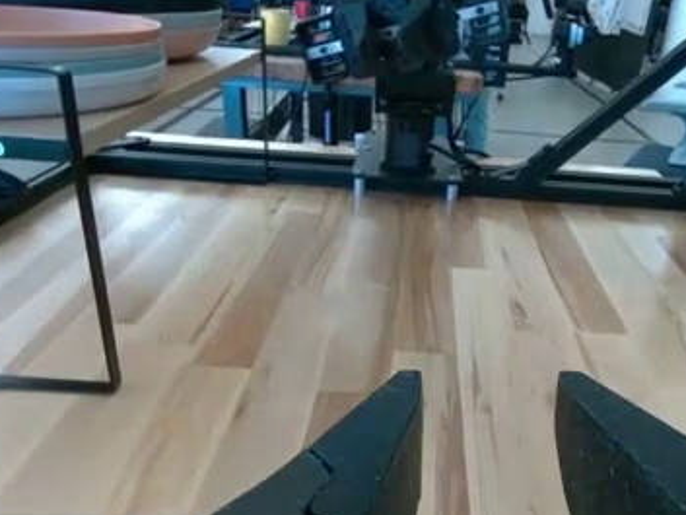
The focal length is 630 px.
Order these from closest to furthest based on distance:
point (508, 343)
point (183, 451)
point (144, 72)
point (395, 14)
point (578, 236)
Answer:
1. point (183, 451)
2. point (144, 72)
3. point (508, 343)
4. point (395, 14)
5. point (578, 236)

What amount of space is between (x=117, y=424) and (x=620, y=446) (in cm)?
33.9

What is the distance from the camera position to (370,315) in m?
0.477

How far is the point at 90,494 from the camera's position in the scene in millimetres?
317

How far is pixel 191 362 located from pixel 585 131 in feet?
1.670

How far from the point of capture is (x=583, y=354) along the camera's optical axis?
42.2 centimetres

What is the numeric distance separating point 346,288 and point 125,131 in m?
0.204

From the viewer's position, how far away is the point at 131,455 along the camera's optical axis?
341 mm

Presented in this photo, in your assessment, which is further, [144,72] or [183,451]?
[144,72]

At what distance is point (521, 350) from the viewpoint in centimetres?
42.9

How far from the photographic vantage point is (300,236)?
617mm

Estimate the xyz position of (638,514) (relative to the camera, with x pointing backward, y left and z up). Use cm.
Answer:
(-6.7, -3.4, -3.0)

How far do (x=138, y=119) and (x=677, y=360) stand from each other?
39.2 centimetres

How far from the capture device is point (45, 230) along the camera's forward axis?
61.8 centimetres

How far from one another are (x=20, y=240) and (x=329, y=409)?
362 mm

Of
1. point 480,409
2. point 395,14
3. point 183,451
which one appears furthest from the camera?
point 395,14

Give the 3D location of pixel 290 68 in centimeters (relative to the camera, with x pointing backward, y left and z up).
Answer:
(-174.5, 13.0, 50.0)

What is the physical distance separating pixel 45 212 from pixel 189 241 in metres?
0.158

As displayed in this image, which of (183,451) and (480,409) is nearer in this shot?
(183,451)

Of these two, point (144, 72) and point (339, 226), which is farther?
point (339, 226)

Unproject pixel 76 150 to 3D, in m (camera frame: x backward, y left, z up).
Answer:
(-0.338, 0.129, 0.052)

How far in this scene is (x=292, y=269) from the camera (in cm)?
54.8

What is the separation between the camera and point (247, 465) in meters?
0.331
